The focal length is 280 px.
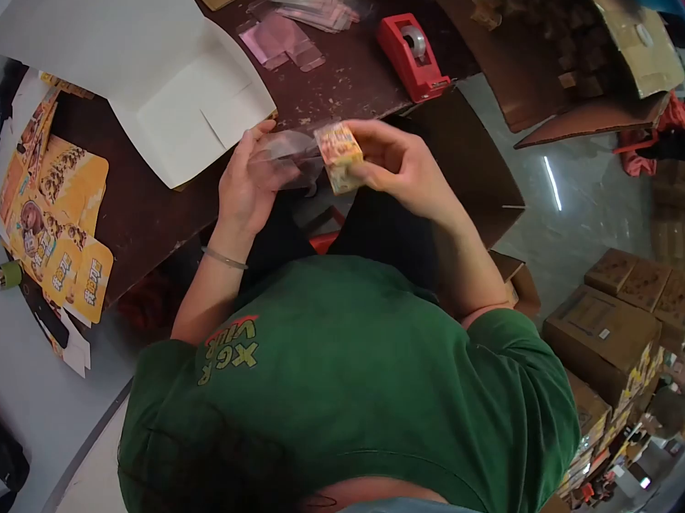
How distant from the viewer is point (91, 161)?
0.350m

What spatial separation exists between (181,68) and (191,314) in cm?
41.3

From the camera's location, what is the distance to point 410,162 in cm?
25.5

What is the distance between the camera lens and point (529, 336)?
0.858ft

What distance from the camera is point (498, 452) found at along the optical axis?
145 millimetres

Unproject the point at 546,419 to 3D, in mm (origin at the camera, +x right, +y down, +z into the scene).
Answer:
(168, 135, 155)

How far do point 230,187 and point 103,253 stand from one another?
1.196ft

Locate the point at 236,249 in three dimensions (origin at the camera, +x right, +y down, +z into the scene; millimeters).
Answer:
(-130, -8, 327)

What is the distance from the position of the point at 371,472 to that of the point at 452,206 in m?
0.257

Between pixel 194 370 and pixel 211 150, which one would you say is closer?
pixel 194 370

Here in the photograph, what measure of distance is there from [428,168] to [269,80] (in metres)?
0.313

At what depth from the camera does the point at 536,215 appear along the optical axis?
1085 millimetres

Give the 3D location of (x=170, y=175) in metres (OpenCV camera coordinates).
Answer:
(-0.267, -0.125, 0.364)

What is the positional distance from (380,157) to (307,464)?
0.294 meters

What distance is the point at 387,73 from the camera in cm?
40.5

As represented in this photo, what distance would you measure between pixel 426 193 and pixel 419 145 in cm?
4.9

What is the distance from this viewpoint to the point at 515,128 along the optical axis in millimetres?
436

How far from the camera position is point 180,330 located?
32.9cm

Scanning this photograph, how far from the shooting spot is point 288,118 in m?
0.402
